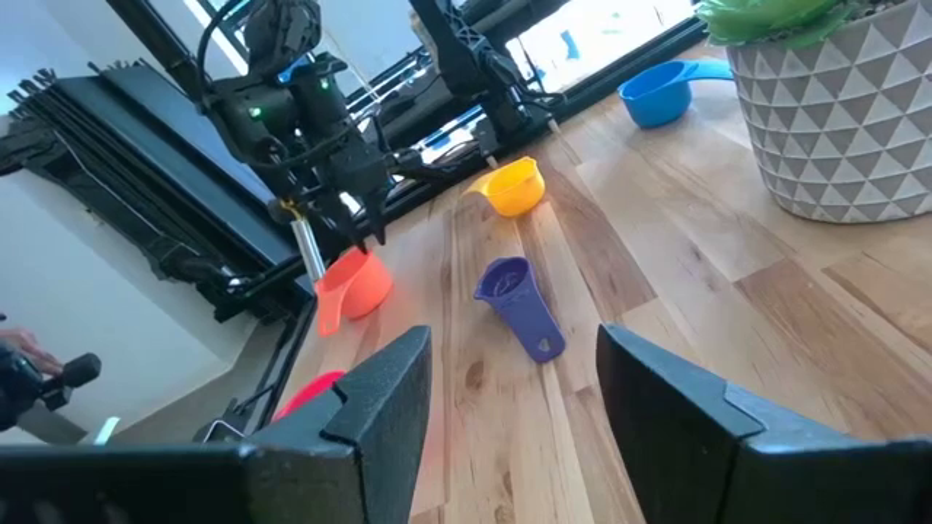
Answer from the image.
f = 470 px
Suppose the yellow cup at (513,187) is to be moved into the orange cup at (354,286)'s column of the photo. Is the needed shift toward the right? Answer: no
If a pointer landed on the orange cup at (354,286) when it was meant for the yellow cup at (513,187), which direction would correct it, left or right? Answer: right
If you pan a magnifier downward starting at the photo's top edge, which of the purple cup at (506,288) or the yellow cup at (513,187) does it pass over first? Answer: the yellow cup
